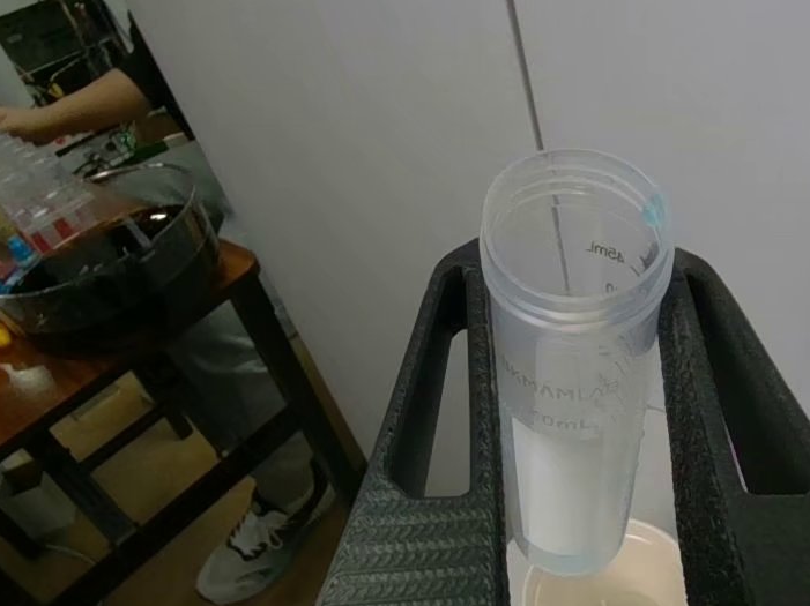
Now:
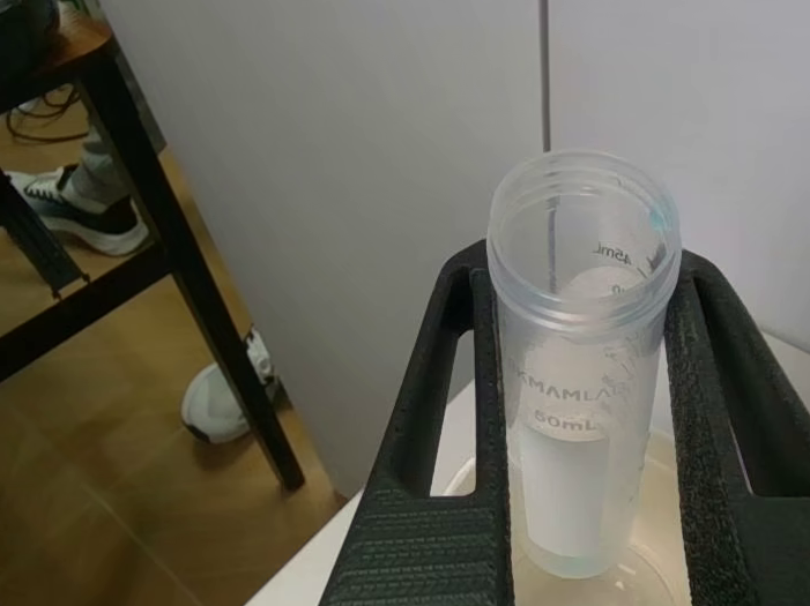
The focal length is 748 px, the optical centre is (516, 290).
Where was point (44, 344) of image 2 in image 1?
[211, 497]
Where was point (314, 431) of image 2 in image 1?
hidden
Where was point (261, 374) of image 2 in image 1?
hidden
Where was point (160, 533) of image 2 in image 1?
out of view
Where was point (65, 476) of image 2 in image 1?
out of view
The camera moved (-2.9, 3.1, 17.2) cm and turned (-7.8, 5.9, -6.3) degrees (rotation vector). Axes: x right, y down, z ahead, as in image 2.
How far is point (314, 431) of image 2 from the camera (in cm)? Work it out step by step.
Same point in image 1: hidden, so can't triangulate
Depth by eye ≈ 104.9 cm
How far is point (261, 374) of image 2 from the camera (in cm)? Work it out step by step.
Same point in image 1: hidden, so can't triangulate
Depth by eye ≈ 119.1 cm
